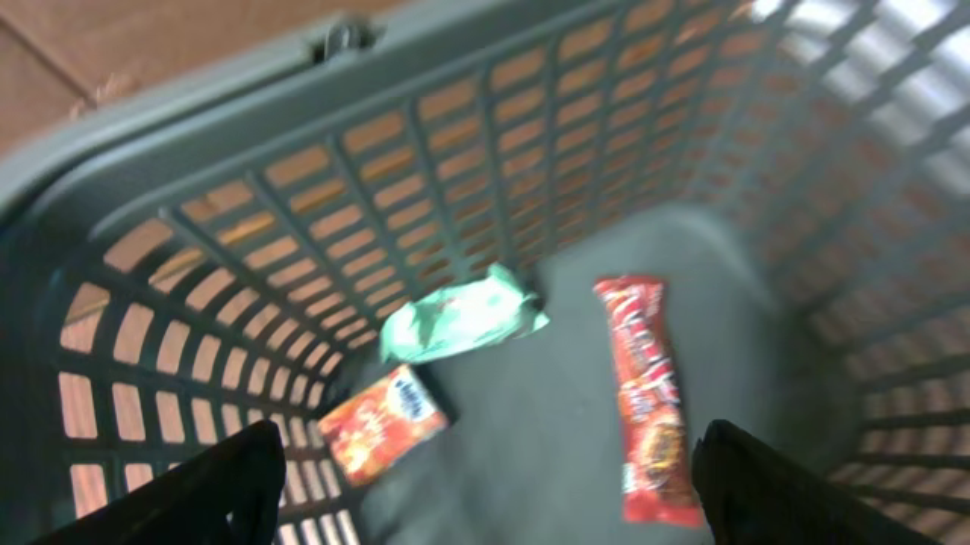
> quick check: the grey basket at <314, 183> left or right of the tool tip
left
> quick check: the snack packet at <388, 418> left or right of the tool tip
left
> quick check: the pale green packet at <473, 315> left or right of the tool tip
left
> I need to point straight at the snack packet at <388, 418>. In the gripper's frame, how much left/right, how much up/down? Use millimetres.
69 millimetres left, then 168 millimetres down
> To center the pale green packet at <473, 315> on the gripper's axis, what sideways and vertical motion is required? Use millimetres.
11 millimetres left, then 109 millimetres down
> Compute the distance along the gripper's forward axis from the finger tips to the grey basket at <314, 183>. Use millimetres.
152 millimetres
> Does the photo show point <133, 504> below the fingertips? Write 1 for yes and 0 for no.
1
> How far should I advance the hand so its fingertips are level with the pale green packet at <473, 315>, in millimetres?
231 millimetres
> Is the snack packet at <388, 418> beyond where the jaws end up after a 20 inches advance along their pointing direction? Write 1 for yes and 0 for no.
0
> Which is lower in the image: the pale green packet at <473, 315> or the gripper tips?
the gripper tips
